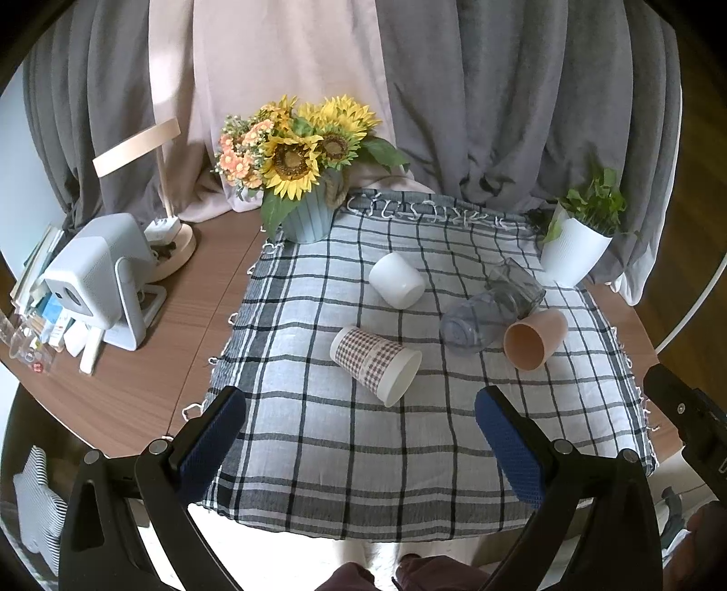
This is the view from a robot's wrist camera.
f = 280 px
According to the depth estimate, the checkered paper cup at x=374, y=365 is 294 mm from the camera.
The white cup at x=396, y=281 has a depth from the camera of 389 mm.
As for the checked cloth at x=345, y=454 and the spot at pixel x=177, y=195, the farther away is the spot at pixel x=177, y=195.
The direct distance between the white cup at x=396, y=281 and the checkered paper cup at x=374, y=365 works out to 142 mm.
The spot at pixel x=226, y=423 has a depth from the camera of 87 mm.
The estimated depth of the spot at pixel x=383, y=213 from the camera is 597 mm.
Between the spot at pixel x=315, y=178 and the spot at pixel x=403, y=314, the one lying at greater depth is the spot at pixel x=403, y=314.
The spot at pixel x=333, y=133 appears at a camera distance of 338 mm.
